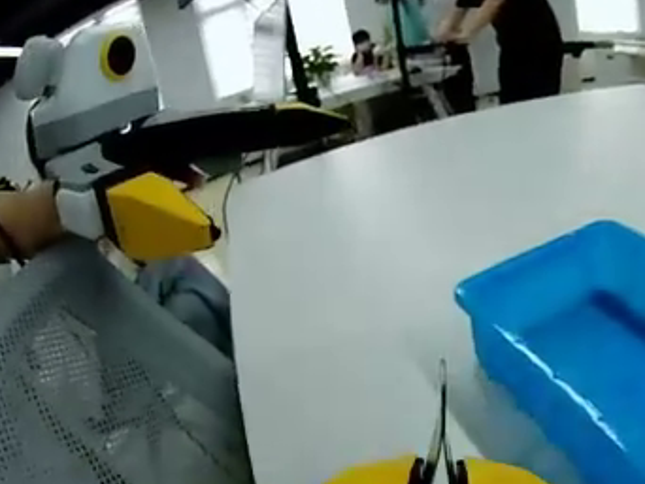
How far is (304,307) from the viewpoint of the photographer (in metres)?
0.323

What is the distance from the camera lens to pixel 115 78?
0.196 m

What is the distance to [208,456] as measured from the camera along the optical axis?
0.694 ft

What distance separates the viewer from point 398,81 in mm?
1997

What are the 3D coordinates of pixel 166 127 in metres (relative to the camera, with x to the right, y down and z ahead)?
(-0.099, -0.069, 0.227)

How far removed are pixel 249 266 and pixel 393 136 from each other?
0.464m

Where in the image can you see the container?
(638, 366)

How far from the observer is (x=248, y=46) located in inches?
156.11

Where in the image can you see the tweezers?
(440, 434)

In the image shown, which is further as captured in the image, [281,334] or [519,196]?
[519,196]

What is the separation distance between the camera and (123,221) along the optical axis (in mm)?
144

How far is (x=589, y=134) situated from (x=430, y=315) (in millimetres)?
472

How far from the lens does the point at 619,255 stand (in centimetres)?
19.3

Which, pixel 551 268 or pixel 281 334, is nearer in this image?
pixel 551 268

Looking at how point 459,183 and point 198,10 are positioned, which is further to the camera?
point 198,10

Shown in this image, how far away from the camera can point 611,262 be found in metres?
0.200

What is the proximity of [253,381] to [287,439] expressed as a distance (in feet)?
0.202

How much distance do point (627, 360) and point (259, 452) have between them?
0.709 feet

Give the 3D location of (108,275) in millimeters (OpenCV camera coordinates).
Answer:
(-150, 20, 247)
